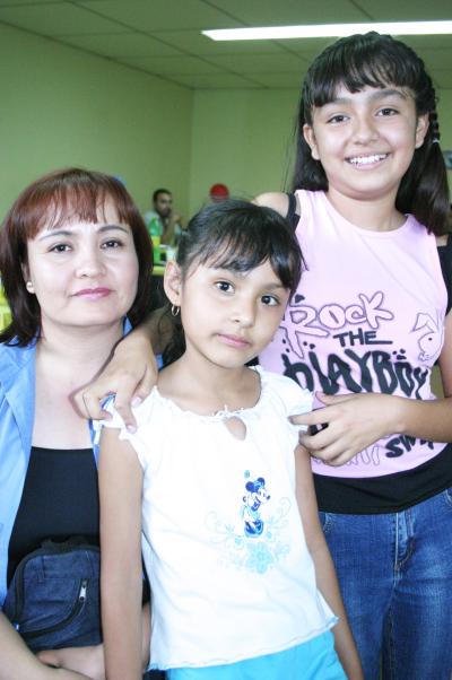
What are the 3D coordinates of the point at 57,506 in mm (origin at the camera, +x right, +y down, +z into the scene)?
(-287, 283, 1207)

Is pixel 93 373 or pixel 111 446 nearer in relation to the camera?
pixel 111 446

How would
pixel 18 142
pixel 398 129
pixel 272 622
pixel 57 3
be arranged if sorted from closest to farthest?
1. pixel 272 622
2. pixel 398 129
3. pixel 57 3
4. pixel 18 142

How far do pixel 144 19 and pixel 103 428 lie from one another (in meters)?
5.69

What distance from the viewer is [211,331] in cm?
114

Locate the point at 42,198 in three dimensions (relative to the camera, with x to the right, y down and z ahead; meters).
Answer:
(-0.32, -0.25, 1.24)

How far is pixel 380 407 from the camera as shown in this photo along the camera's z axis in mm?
1182

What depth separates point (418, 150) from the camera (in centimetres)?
143

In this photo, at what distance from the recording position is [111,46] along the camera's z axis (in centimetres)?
741

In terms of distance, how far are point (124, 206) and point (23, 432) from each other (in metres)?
0.44

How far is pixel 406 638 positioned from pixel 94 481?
656 millimetres

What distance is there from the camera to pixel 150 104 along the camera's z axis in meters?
9.25

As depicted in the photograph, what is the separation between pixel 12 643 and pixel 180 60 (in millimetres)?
7741

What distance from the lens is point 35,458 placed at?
4.00ft

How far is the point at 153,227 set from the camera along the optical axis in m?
7.51

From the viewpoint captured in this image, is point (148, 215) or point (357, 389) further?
point (148, 215)

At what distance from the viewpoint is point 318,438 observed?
1.17m

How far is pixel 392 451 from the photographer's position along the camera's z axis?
129cm

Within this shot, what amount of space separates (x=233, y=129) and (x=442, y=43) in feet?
14.0

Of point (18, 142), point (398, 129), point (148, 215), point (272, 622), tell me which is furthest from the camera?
point (148, 215)

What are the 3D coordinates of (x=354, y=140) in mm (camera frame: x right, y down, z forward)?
(226, -351, 1251)

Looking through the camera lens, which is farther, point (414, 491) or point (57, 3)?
point (57, 3)

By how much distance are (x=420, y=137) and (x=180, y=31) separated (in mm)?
5640
